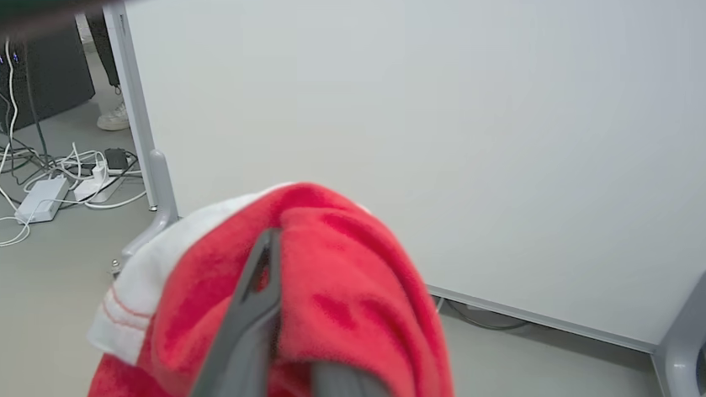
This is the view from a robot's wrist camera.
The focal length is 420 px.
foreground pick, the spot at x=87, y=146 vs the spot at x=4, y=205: The spot at x=4, y=205.
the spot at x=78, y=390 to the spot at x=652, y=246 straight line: 878 millimeters.
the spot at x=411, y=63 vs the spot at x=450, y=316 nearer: The spot at x=411, y=63.
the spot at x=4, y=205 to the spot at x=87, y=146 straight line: 472 millimeters.
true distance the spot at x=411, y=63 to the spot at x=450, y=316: 469 millimeters.
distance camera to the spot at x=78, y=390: 587 millimeters.
